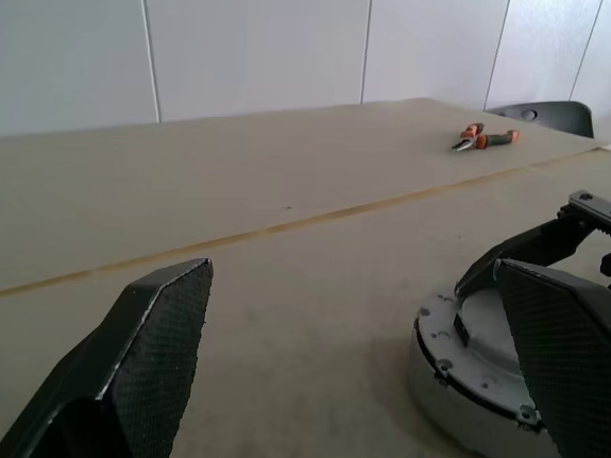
what is distance of the surface at column 122, row 386 to the camera
Give it in cm.
=> 6.1 cm.
Camera-to-surface at column 153, row 319 range? Give it in cm.
=> 7.2 cm.
the depth at the surface at column 148, row 38? Give it in cm.
=> 60.4 cm.
From this vantage point, how far off is the surface at column 339, row 441? Give it in cm.
=> 17.4 cm.
Let me check the distance from the surface at column 281, row 363 to the surface at column 339, row 441. Give it in cm.
=> 5.1 cm.
How far from the camera would you say the surface at column 493, row 24 is? Give it in cm.
=> 90.8 cm.
Depth estimate for the surface at column 281, row 363, please. Give it in cm.
=> 21.3 cm.
